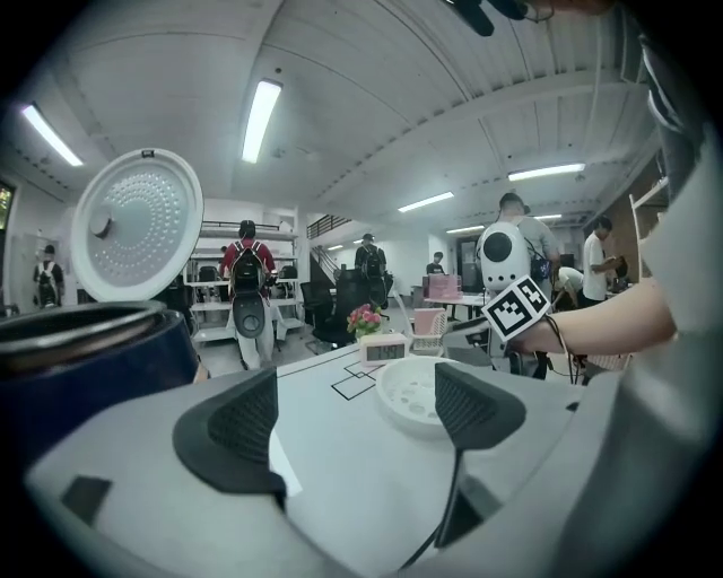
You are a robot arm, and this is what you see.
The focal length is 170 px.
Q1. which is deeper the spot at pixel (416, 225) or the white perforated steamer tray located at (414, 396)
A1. the spot at pixel (416, 225)

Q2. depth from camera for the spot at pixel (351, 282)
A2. 209 centimetres

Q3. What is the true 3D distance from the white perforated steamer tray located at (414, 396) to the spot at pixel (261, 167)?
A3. 336 centimetres

